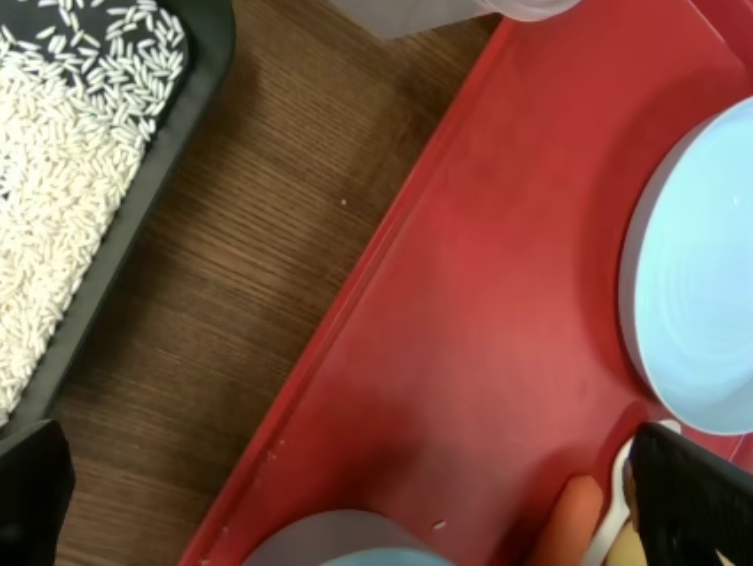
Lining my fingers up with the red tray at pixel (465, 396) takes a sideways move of 53 mm to the right.
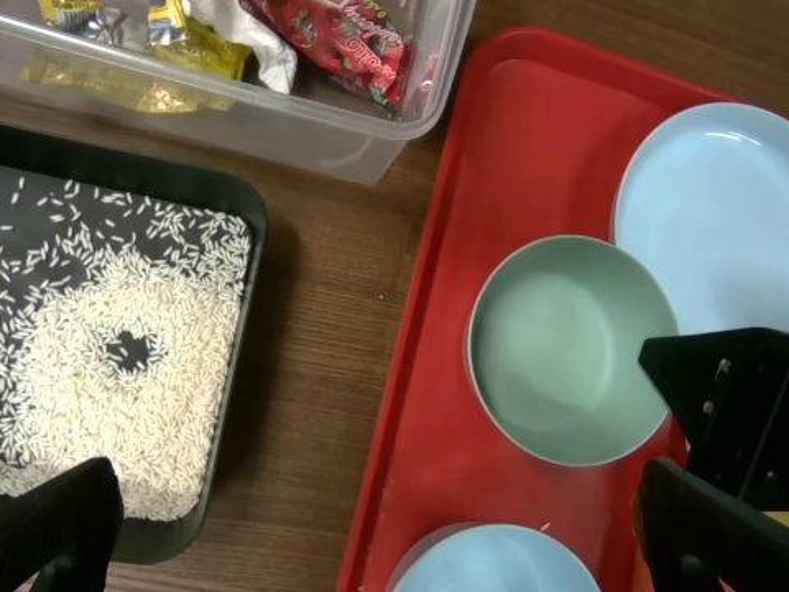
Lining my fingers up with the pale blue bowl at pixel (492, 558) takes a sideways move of 62 mm to the right.
